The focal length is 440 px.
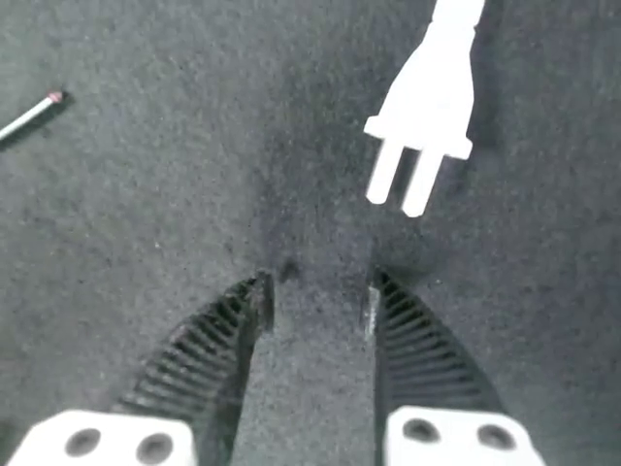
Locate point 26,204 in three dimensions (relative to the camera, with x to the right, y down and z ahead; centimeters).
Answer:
(-7.6, -0.6, 12.1)

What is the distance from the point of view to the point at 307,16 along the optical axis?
0.328ft

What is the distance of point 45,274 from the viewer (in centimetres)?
12.7

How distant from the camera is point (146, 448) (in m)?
0.072

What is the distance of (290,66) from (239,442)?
0.113 meters

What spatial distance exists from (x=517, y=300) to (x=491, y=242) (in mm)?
18

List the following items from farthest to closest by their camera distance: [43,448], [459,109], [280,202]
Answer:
[280,202] > [459,109] > [43,448]

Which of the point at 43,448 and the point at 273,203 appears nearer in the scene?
the point at 43,448

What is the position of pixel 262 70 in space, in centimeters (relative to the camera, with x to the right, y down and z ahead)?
(-1.0, -3.7, 10.5)

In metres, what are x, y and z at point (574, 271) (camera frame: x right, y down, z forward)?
(0.068, 0.011, 0.112)

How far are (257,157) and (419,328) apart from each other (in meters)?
0.057

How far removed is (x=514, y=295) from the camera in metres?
0.116

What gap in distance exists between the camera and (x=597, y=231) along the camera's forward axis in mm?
109

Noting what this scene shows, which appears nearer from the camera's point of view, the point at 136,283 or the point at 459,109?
the point at 459,109

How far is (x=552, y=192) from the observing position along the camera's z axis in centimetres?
10.7

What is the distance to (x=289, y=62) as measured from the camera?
0.103 metres

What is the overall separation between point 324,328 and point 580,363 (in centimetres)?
7.0

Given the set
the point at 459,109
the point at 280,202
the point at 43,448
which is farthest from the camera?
the point at 280,202

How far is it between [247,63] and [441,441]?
0.289ft

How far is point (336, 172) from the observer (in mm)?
110

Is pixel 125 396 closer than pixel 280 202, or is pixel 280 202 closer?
pixel 125 396

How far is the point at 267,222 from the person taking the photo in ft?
0.382

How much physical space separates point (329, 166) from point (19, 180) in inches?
3.28
